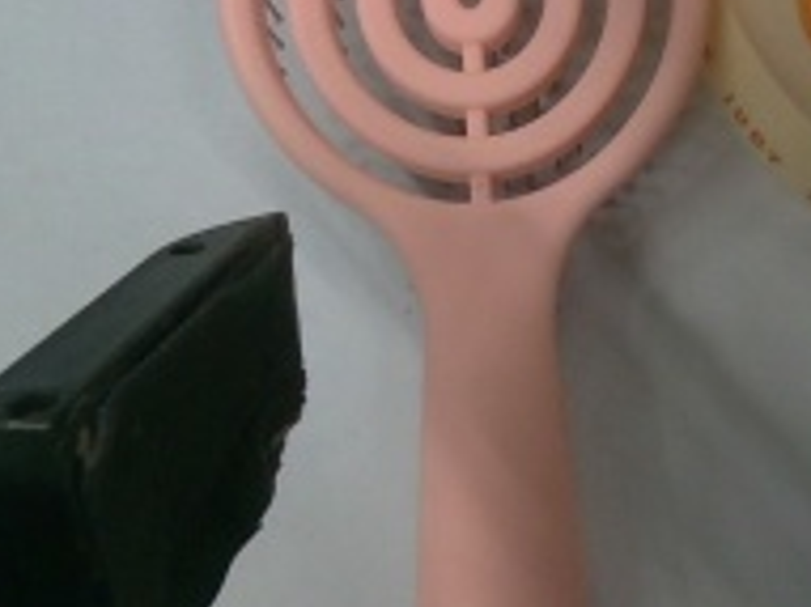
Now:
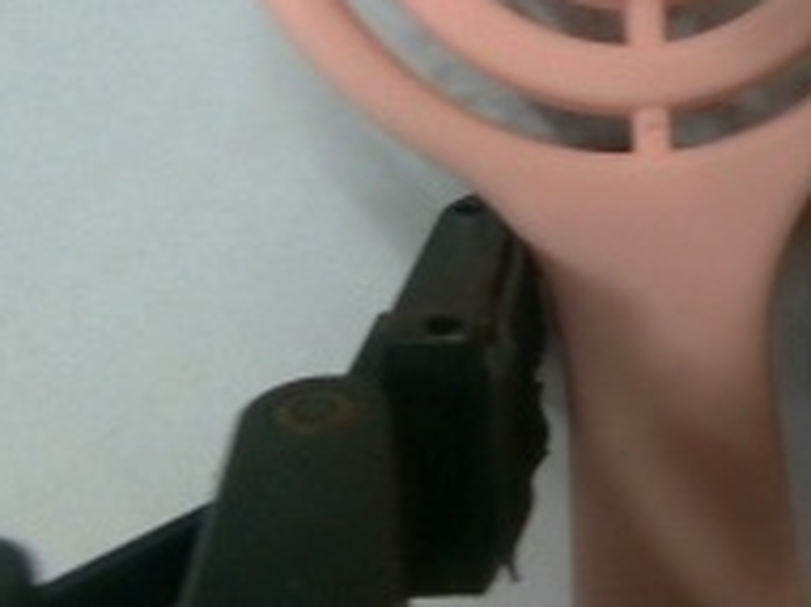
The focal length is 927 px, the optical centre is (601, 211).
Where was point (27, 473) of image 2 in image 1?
hidden
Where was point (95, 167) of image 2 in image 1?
[125, 225]
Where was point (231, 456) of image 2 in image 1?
on the gripper
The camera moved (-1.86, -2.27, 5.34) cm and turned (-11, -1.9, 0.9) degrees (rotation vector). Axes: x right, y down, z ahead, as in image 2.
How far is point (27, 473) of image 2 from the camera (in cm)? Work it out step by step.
Match in image 1: hidden, so can't triangulate
Depth by eye ≈ 11.3 cm
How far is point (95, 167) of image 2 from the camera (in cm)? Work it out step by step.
Match in image 1: (125, 225)
Lens distortion: small
Corrected for the turn = (125, 225) rotated by (11, 1.9, -0.9) degrees = (155, 54)
Parallax in y = 54 − 167 = -113 px
Pixels from centre = 54 − 211 = -157 px
Depth = (focal length × move down − pixels from centre × move ahead) / parallax = (927 × (-2.27) − (-157) × 5.34) / (-113) = (-2104.29 − (-838.38)) / (-113) = -1265.91 / (-113) = 11.2 cm
